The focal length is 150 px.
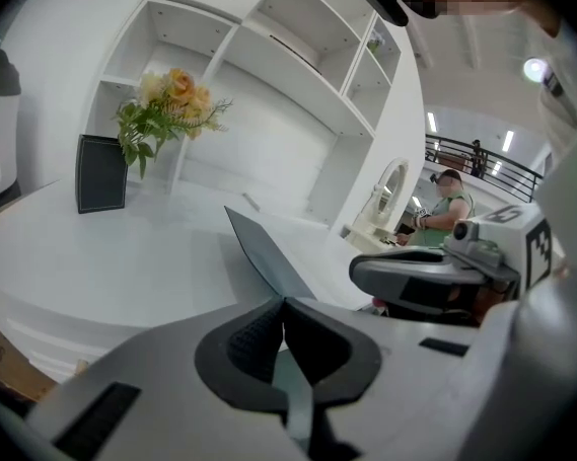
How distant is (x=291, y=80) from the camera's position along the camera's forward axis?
418 mm

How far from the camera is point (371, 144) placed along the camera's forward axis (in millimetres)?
621

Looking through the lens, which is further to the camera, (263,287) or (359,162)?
(359,162)

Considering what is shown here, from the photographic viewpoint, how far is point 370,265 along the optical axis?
109 millimetres

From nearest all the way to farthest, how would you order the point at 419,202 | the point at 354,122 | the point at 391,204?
the point at 354,122 < the point at 391,204 < the point at 419,202

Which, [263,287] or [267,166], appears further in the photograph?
[267,166]

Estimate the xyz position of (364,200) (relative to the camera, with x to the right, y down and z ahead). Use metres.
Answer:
(0.673, -0.264, 1.262)

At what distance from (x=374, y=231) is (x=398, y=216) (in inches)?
36.19

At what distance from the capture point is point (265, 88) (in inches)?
19.45

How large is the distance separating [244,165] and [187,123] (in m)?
0.493

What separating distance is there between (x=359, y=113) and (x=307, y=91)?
231 millimetres

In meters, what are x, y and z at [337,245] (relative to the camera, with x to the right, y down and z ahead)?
(0.184, 0.058, 0.567)

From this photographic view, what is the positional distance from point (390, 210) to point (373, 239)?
735mm

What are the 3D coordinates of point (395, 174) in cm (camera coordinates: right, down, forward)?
(117.7, -59.4, 142.0)

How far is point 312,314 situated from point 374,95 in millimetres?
1006

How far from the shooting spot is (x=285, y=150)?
2.262ft

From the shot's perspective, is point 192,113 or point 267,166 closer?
point 192,113

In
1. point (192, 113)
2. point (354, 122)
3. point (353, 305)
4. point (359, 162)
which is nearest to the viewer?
point (192, 113)

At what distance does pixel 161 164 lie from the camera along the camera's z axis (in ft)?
1.386

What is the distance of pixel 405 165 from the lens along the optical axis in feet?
4.313

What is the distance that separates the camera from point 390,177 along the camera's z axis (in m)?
1.402

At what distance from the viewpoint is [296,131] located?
2.185ft
